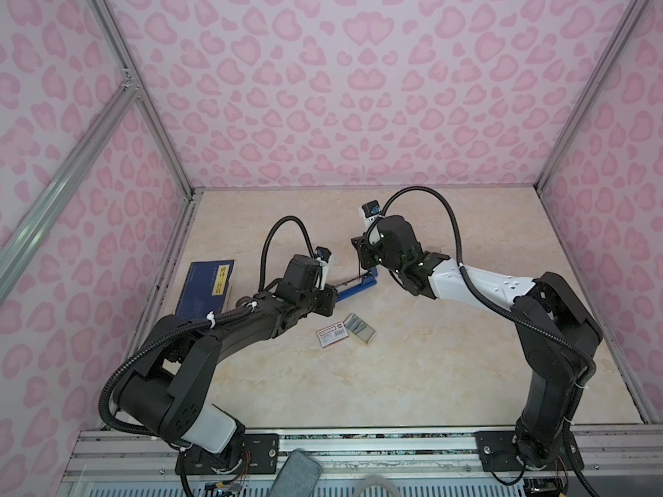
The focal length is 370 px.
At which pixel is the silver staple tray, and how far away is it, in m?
(353, 322), 0.927 m
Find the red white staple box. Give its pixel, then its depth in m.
(328, 336), 0.899 m
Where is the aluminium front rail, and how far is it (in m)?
(657, 450), 0.769 m
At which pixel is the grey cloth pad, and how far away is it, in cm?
(299, 467), 70.5 cm
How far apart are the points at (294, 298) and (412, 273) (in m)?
0.231
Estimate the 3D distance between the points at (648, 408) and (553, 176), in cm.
68.1
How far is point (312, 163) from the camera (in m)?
1.188
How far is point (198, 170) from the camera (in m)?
1.200
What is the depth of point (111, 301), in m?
0.882
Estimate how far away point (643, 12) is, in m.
0.823
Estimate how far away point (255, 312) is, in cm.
60.5
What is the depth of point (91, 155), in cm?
76.0
